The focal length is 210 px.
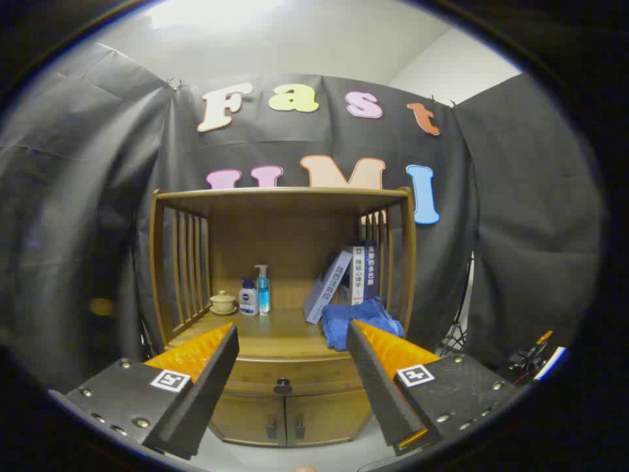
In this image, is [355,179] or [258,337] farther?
[355,179]

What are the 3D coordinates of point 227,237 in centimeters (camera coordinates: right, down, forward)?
(-30.7, 0.5, 71.2)

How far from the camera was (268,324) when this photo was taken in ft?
1.831

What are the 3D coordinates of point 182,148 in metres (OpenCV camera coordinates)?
(-0.588, -0.472, 0.770)

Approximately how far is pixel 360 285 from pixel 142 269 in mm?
809

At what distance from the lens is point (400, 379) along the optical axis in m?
0.061

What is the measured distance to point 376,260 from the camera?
58.5 centimetres

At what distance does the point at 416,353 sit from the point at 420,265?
0.884 m

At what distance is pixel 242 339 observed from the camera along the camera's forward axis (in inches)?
17.56

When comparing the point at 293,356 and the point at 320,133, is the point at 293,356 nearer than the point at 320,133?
Yes

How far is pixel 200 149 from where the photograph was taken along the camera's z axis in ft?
2.605

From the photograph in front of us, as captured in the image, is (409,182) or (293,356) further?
(409,182)

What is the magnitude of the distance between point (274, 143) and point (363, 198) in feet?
1.875

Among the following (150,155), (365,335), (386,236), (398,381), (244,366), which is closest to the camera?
(398,381)

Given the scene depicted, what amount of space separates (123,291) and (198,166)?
2.223 feet

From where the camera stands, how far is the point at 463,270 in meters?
0.902

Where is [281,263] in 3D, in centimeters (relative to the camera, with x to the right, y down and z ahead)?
(-11.4, 10.8, 73.3)

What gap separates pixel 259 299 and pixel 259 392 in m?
0.342

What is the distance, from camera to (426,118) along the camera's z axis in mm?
1003

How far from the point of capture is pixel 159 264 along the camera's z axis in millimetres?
379

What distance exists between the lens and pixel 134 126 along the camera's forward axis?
0.541 meters

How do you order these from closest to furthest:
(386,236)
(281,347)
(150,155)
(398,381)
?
(398,381) → (281,347) → (386,236) → (150,155)

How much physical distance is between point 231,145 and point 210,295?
713 mm
